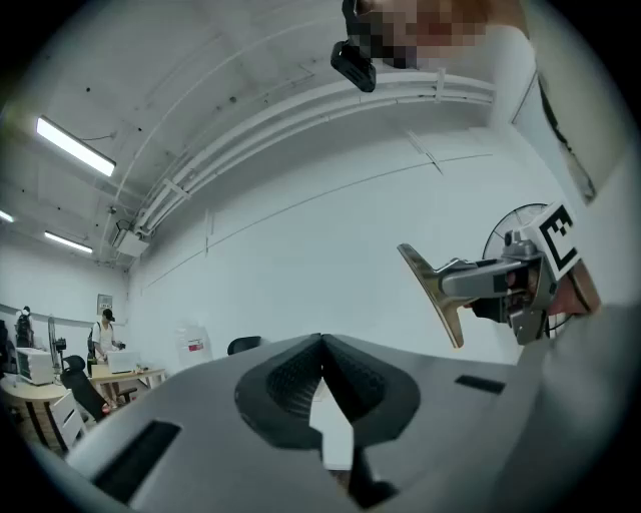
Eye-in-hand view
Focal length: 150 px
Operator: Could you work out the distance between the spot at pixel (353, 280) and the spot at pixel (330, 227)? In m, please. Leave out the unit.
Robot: 0.429
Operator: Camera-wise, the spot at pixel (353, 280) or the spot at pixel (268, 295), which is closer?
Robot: spot at pixel (353, 280)
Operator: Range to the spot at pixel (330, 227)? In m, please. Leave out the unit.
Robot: 1.138
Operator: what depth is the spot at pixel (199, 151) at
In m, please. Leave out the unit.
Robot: 1.097
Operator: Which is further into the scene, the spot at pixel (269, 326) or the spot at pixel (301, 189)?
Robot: spot at pixel (301, 189)
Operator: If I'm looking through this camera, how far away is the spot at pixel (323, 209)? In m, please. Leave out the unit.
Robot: 1.194
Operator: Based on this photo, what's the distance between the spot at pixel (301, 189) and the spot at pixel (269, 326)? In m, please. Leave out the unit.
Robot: 1.201
